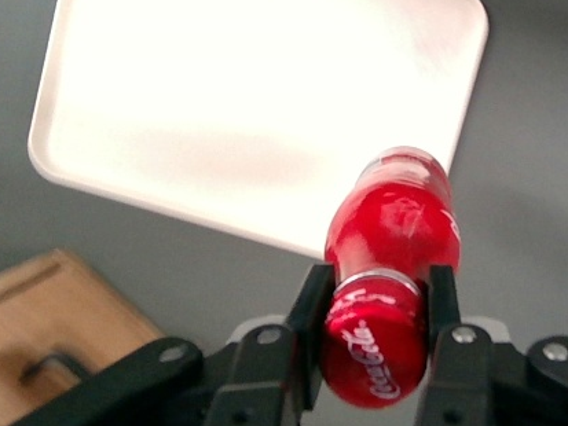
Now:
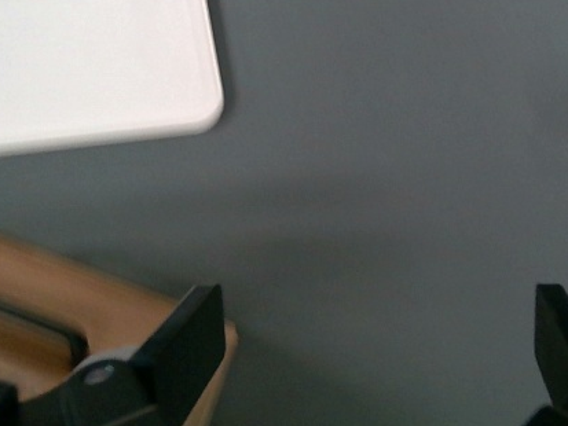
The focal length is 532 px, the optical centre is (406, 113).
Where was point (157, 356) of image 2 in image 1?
on the gripper
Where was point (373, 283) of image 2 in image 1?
out of view
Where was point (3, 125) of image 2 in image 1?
[176, 204]
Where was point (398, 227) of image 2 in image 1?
out of view
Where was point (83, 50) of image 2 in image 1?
[298, 165]
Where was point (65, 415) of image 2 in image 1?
on the gripper
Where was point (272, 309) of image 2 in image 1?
out of view
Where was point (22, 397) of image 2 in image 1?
on the gripper
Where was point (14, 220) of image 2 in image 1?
[139, 303]
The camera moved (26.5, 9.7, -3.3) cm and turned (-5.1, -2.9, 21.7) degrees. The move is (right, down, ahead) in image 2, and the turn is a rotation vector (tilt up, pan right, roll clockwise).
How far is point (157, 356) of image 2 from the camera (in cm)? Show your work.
Match in image 1: it moves with the camera, so can't triangulate
Depth ≈ 10.6 cm
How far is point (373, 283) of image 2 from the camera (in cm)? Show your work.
Match in image 1: out of view, so can't triangulate
Depth ≈ 56.0 cm
